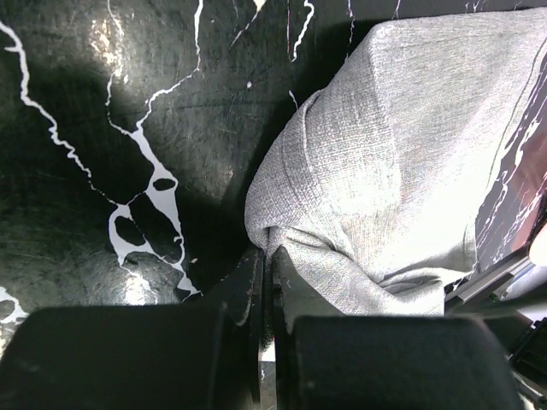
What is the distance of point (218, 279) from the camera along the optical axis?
0.487 ft

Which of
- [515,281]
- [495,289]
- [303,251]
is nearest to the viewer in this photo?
[303,251]

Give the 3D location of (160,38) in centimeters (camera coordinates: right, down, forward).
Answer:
(-3.1, -4.6, 8.9)

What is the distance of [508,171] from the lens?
310 millimetres

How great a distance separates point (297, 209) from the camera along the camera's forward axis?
13.2 cm

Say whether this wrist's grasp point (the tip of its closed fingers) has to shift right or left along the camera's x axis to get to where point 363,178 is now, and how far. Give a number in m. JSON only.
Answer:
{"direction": "right", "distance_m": 0.038}

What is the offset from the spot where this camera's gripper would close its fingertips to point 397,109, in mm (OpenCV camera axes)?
(63, -68, 15)

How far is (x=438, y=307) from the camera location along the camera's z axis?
0.275 meters

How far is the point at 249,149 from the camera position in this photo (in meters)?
0.125

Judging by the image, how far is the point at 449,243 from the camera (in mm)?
270

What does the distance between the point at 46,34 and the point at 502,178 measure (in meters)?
0.351

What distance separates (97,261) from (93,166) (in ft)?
0.112

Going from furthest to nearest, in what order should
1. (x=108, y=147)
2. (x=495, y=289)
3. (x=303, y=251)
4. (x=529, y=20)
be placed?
(x=495, y=289), (x=529, y=20), (x=303, y=251), (x=108, y=147)

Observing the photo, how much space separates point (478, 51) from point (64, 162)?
8.14 inches

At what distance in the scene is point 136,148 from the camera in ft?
0.327

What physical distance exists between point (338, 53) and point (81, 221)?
0.356ft

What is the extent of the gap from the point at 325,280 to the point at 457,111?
130 millimetres

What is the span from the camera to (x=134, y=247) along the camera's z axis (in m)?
0.116

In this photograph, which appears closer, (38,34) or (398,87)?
(38,34)

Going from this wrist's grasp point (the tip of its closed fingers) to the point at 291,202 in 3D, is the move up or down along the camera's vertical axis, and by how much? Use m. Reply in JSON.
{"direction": "up", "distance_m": 0.021}

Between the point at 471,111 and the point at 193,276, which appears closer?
the point at 193,276

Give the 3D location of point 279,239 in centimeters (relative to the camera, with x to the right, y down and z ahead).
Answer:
(0.2, 1.3, 13.9)

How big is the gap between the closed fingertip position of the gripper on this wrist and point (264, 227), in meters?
0.017

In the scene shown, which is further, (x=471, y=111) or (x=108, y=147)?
(x=471, y=111)

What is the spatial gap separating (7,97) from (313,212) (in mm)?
101

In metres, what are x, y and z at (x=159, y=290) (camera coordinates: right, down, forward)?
(-0.046, 0.033, 0.131)

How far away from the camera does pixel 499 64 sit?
20.1 centimetres
